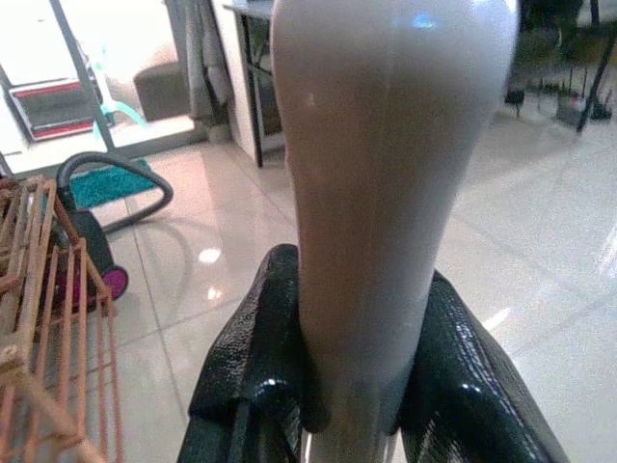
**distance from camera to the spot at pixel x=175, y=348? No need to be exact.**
Approx. 99 centimeters.

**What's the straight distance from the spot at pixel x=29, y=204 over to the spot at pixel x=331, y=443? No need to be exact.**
Approx. 97 centimeters.

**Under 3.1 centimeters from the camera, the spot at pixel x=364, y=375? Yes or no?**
No.

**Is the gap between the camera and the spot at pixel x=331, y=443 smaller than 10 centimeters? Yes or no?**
Yes.

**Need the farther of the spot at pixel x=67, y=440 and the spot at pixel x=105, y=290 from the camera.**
The spot at pixel x=105, y=290.

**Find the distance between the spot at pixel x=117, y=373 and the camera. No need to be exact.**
Approx. 94 centimeters.

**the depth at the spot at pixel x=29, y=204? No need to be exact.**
Approx. 83 centimeters.

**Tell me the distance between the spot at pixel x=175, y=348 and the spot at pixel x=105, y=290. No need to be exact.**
Approx. 26 centimeters.

